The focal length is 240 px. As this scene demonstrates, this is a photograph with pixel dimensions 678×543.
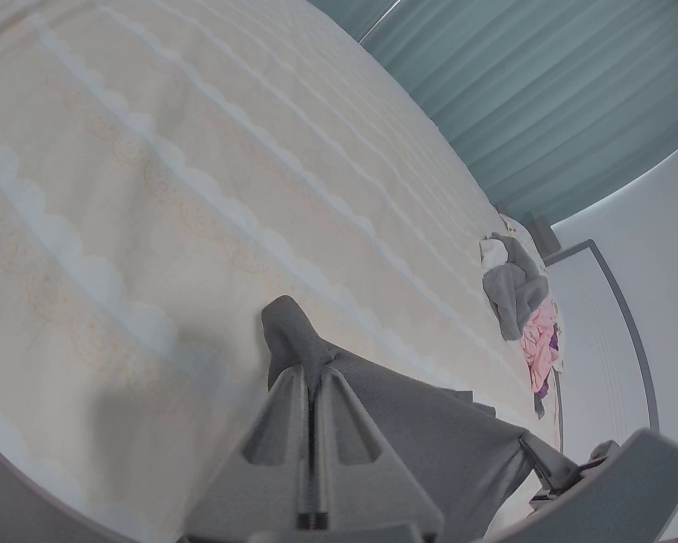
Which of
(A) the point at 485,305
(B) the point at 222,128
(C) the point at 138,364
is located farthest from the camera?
(A) the point at 485,305

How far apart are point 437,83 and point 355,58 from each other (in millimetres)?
856

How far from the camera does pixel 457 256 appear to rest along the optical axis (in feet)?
1.189

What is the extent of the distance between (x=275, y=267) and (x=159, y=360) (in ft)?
0.254

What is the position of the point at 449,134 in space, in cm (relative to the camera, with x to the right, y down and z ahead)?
(68.9, -80.7, 126.7)

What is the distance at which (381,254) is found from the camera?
0.706 feet

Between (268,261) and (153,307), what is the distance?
0.066 meters

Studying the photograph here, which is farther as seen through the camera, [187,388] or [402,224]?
[402,224]

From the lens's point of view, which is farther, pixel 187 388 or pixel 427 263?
pixel 427 263

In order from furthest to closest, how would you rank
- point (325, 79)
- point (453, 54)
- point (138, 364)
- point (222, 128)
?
1. point (453, 54)
2. point (325, 79)
3. point (222, 128)
4. point (138, 364)

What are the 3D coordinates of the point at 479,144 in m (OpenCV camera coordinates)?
(0.873, -0.743, 1.254)

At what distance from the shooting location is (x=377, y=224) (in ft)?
0.751

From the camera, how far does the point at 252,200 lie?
0.461 feet

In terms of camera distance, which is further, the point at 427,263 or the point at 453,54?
the point at 453,54

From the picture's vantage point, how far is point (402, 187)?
0.311m

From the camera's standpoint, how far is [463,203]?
568 millimetres

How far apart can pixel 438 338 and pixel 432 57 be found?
1.468 meters

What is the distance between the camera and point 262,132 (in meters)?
0.167

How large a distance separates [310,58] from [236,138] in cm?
30.1

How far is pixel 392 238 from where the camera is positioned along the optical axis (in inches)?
9.40

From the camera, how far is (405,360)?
0.618 ft

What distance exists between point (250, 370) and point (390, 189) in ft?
0.826

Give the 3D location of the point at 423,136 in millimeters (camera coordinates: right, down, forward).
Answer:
(245, -373, 605)
